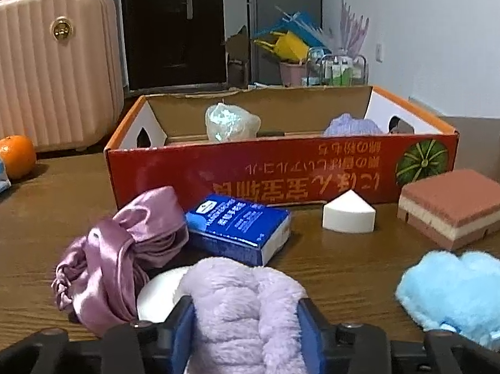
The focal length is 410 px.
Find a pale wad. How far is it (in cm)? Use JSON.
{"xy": [232, 120], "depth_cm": 48.3}
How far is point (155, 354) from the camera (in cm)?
9.9
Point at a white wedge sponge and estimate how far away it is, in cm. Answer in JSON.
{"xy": [348, 213], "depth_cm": 33.0}
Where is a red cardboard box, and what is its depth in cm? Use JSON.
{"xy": [283, 170], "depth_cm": 35.1}
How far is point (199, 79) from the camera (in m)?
4.720
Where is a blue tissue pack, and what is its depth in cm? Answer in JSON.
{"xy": [237, 222], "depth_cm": 30.6}
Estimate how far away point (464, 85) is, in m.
1.129
